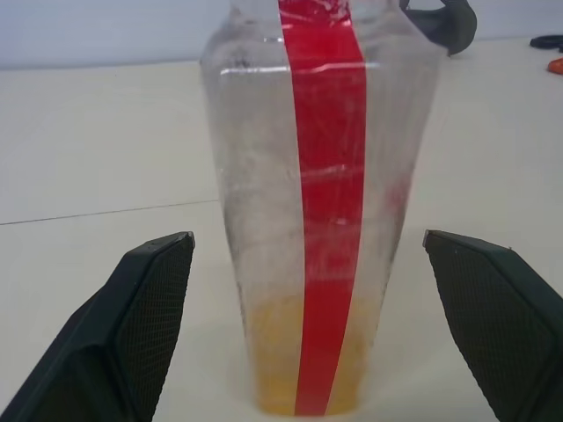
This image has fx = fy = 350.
- From this vantage point, how far off is point (284, 190)? Tell me briefly.
- Close to 7.5cm.
- From this vantage point, how far off is point (296, 399)? Tell me briefly.
- Close to 12.3cm.
- From this vantage point, how far off is point (139, 402)? Tell me briefly.
- Close to 6.4cm.
